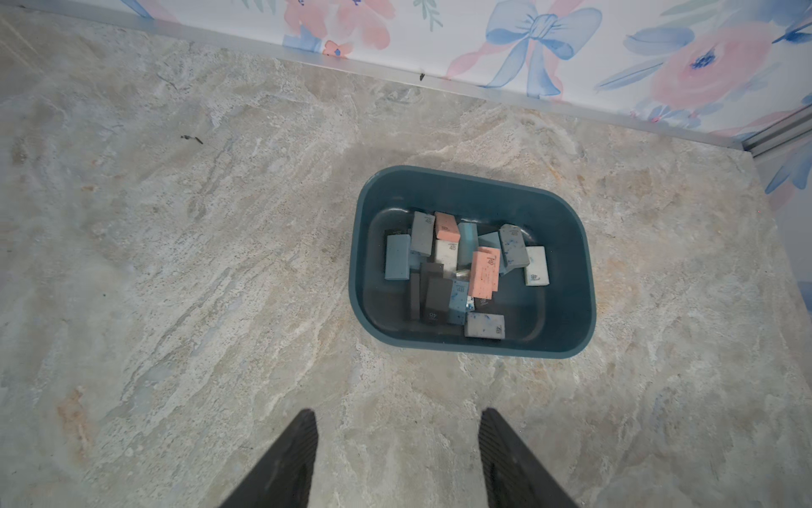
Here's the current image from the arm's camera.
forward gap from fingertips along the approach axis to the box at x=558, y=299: 0.21 metres
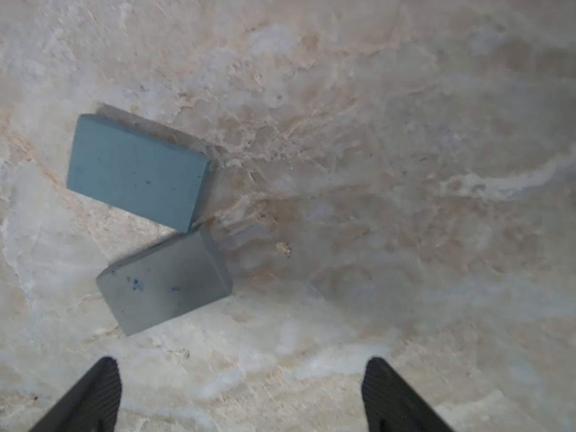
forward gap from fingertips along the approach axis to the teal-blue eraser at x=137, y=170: 0.04 metres
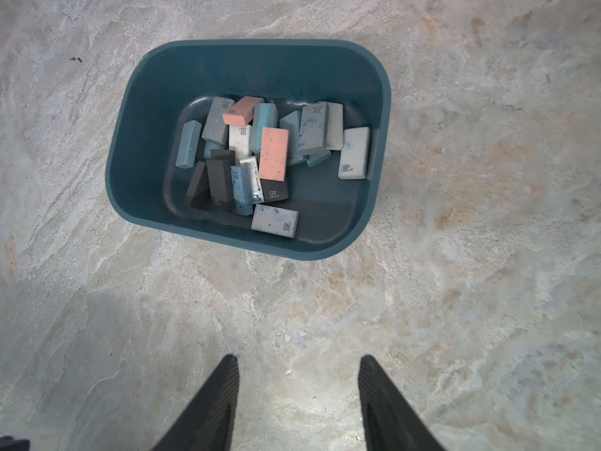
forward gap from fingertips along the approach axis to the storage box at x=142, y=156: 0.20 metres
